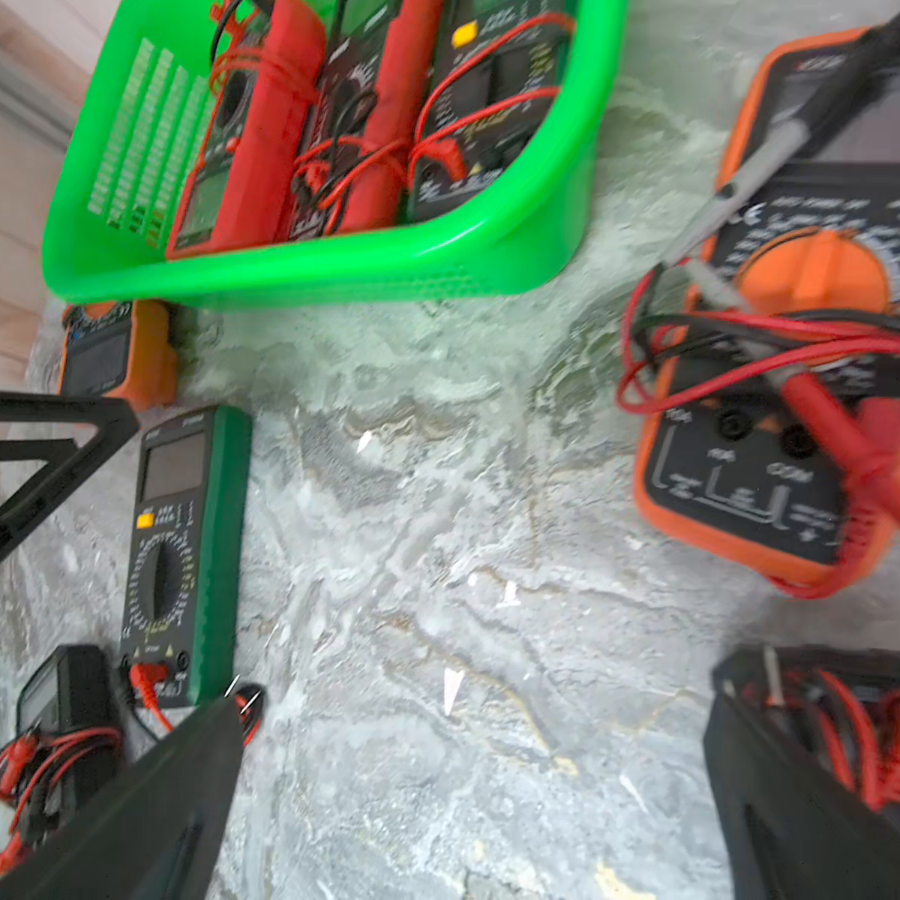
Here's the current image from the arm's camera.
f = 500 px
Operator: With respect to the dark multimeter at column 184, row 567, does a leftward slide of the gripper in the camera image move it away from it or toward it?
Robot: Toward it.
Operator: Gust hitting the orange multimeter at column 118, row 358 on its outward-facing side: would it move right or left in the photo?
Robot: Right.
Operator: Would a gripper entering from the left border of the photo reach the orange multimeter at column 118, row 358 sooner than one entering from the right border?
Robot: Yes.
